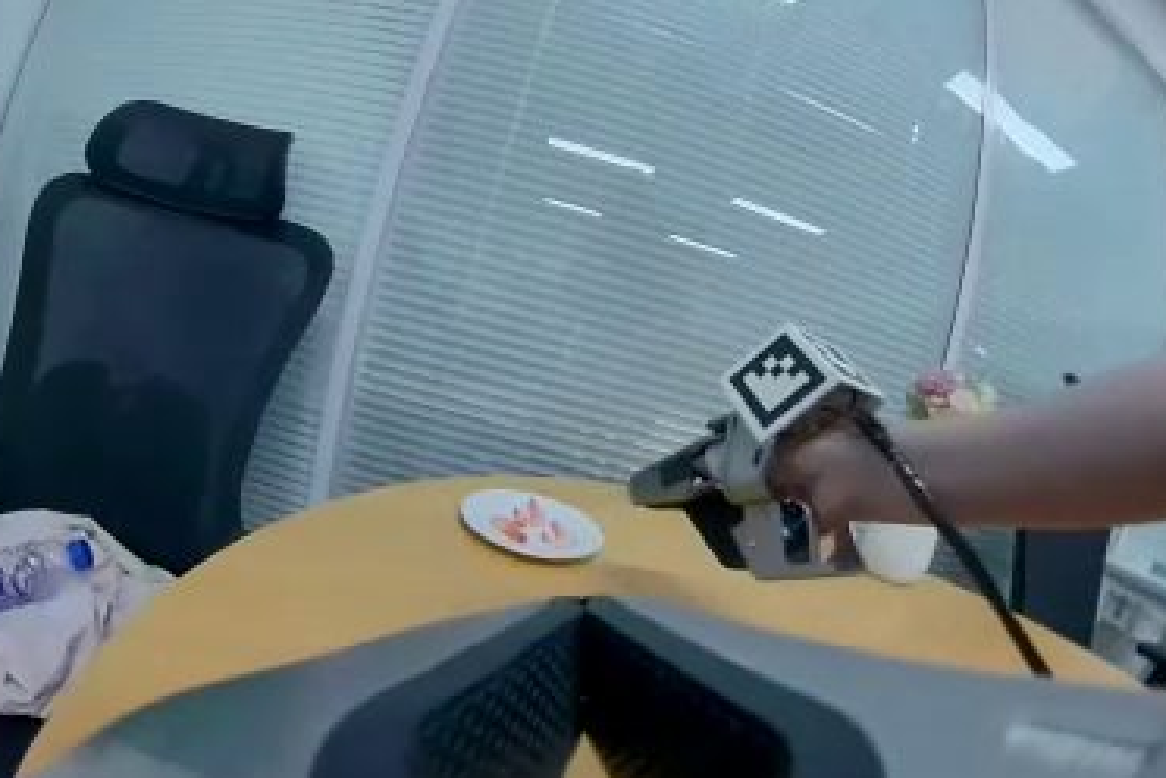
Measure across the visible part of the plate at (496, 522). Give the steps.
True size ≈ 15.5 cm
Edge pixels: (461, 503), (601, 549)
Size in pixels = sqrt((601 - 461)^2 + (549 - 503)^2) = 147 px
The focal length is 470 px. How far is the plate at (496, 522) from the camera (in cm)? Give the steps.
Depth = focal length * true size / size in pixels = 470 * 15.5 / 147 = 49.6 cm
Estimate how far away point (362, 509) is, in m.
0.429
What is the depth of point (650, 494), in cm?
35.9
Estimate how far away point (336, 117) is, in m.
0.699
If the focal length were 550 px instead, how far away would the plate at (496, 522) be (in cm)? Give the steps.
Depth = focal length * true size / size in pixels = 550 * 15.5 / 147 = 58.0 cm
